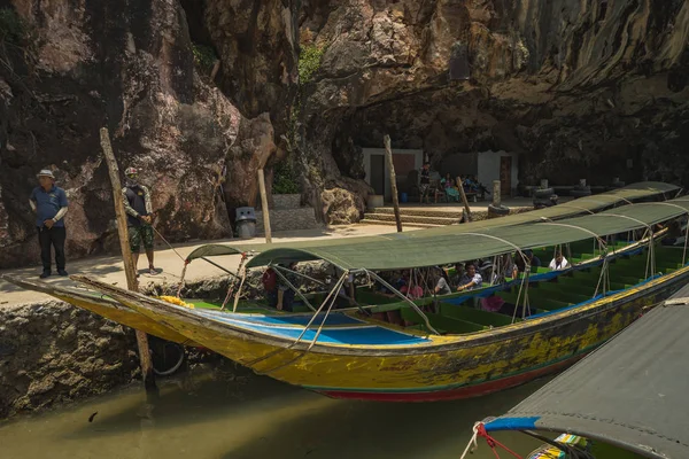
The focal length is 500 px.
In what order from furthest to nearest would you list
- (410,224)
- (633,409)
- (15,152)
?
1. (410,224)
2. (15,152)
3. (633,409)

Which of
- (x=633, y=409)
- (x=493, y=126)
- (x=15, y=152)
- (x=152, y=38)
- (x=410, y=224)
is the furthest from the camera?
(x=493, y=126)

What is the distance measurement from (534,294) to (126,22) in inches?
383

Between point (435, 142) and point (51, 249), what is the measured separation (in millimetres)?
16981

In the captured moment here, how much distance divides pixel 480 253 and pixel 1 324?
588 centimetres

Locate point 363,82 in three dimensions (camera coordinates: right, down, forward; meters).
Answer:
(0.60, -4.64, 15.70)

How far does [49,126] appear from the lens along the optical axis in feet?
31.0

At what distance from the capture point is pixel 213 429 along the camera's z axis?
6.18m

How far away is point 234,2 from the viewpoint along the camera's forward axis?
1271 centimetres

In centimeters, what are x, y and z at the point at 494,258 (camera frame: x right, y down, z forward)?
(260, 51, 866)

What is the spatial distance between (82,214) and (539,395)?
30.1ft

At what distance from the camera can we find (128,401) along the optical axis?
6816 mm

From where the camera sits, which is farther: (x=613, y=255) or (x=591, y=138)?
(x=591, y=138)

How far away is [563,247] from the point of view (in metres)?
10.8

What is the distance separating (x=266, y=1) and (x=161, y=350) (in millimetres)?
9701

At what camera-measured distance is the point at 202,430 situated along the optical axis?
20.2 ft

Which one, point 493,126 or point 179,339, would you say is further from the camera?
point 493,126

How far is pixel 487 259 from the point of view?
30.8 ft

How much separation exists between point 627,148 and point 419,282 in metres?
20.9

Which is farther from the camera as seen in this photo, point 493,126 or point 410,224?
point 493,126

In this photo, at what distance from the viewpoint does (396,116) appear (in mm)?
19938

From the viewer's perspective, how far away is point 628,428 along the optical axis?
2.51m

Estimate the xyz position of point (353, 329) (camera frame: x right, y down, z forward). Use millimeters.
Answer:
(106, 1234, 6125)
